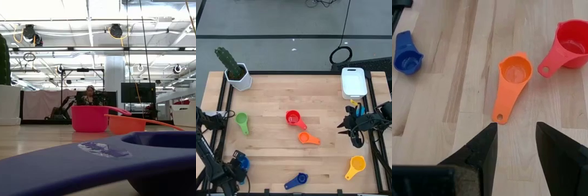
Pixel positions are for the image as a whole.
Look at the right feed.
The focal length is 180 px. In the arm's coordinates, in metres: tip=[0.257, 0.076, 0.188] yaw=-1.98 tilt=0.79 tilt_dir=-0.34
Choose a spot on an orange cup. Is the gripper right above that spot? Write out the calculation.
Orange cup: pixel (511, 82)
Spot straight below the gripper: (513, 160)
Offset right in the picture ≈ 0.000 m
Offset up in the picture ≈ 0.143 m
Picture right, in the arm's axes = (cos(yaw), sin(yaw)) = (cos(-1.98), sin(-1.98)) = (-0.398, -0.917)
Picture up, in the arm's axes = (-sin(yaw), cos(yaw)) = (0.917, -0.398)
Move = offset right · picture right + offset up · picture up = 0.000 · (-0.398, -0.917) + 0.143 · (0.917, -0.398) = (0.131, -0.057) m
Target = tip + move = (0.257, 0.076) + (0.131, -0.057) = (0.388, 0.019) m
Length of the move = √(0.131² + (-0.057)²) = 0.143 m
Lined up (within 0.02 m)? 0.143 ≥ 0.02, so no
